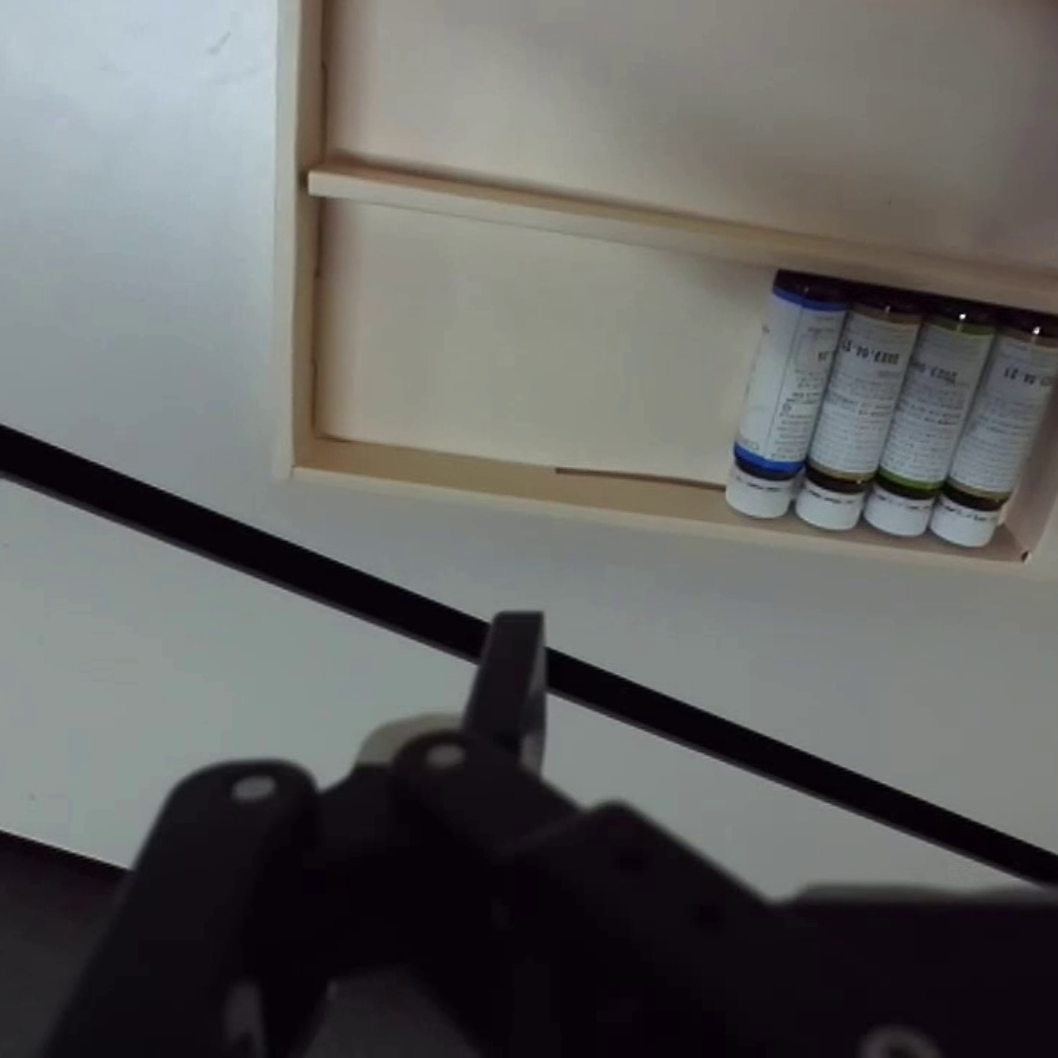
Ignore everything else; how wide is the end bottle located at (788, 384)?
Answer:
2.3cm
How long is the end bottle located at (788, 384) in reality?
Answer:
8.0cm
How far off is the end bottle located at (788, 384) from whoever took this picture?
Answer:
33.4cm
